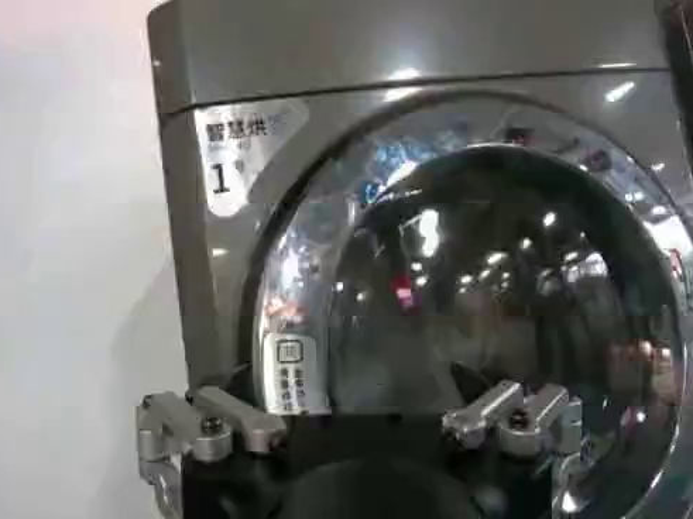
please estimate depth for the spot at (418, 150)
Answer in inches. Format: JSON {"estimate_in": 21.9}
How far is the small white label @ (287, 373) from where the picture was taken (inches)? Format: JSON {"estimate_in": 19.3}
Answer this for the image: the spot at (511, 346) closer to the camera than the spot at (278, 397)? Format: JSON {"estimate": false}
